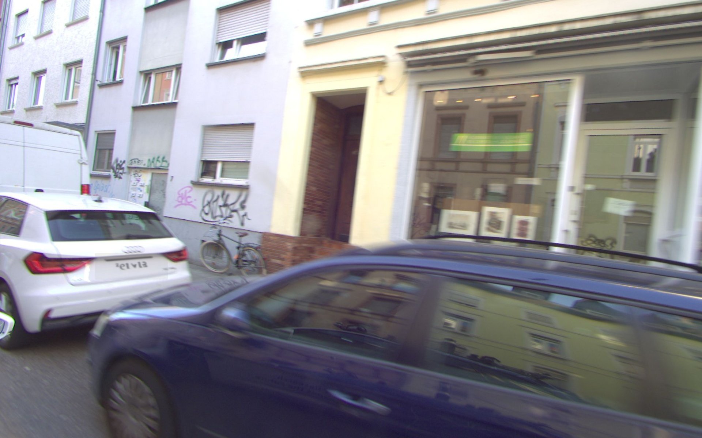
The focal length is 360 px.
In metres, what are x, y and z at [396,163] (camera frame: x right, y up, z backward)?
(0.71, 1.02, -5.83)

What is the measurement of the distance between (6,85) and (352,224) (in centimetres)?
1773

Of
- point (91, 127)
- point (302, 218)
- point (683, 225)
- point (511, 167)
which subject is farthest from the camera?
point (91, 127)

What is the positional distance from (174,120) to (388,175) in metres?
6.25

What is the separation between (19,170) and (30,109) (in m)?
11.0

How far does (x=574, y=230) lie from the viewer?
17.6ft

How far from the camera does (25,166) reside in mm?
6242

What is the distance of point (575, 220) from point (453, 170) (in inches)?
201

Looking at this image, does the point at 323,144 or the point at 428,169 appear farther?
the point at 428,169

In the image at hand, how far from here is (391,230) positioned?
19.0ft

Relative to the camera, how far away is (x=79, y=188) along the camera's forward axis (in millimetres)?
6905

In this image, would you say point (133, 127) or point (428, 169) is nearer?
point (428, 169)

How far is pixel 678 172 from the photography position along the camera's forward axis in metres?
4.82

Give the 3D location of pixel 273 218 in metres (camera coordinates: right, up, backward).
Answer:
(-1.56, 0.19, -7.10)

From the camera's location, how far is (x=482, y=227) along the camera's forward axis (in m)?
5.91

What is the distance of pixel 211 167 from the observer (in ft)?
28.0

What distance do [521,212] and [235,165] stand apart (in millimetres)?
5862

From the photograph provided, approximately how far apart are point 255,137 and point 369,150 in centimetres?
281

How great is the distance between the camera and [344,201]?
25.2ft

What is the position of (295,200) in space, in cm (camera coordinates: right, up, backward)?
(-108, 52, -683)

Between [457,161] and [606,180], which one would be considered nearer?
[606,180]

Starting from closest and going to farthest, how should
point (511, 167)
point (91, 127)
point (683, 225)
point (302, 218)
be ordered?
point (683, 225)
point (302, 218)
point (511, 167)
point (91, 127)

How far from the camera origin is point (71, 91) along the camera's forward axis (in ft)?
40.6
